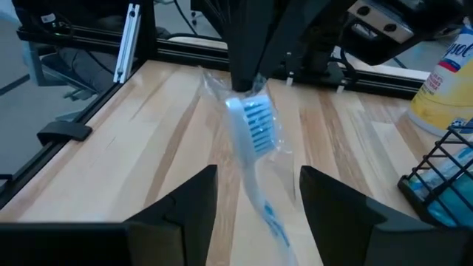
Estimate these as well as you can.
[request] TCP to the blue-bristled toothbrush, side/vertical/depth components? [cm] Roughly is fine.
[reply] left: 1, then up: 3, then back: 1
